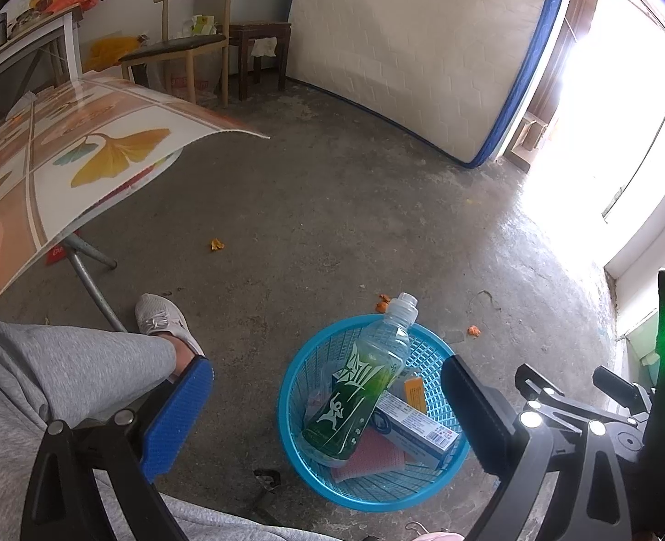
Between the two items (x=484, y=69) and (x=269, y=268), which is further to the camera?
(x=484, y=69)

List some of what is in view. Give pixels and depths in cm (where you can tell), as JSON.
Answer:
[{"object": "green-labelled plastic bottle", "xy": [360, 387], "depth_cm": 30.2}, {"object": "round blue plastic basket", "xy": [296, 437]}, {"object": "leaf-patterned cloth", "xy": [71, 157]}, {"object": "mattress", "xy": [406, 61], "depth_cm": 104.4}]

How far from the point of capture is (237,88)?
1380 millimetres

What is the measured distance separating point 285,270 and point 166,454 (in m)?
0.607

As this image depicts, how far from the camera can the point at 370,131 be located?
1.210 m

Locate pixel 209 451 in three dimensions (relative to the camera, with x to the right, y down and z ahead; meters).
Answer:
(-0.220, 0.325, 0.396)

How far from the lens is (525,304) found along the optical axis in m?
0.733

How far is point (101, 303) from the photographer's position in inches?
13.39

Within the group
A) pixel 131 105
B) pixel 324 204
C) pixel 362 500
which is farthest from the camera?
pixel 324 204

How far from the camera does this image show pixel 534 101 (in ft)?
4.900

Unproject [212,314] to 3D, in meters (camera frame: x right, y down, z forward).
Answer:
(-0.258, 0.093, 0.564)

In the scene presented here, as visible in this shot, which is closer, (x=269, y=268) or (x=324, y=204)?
(x=269, y=268)

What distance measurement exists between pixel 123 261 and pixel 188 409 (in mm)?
721

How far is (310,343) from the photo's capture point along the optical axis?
0.336m

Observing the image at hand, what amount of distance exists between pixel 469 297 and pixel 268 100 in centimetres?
137.9

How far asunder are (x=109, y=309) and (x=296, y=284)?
0.408 m

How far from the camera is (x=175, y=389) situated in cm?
8.0

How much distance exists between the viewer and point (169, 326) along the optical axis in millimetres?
449
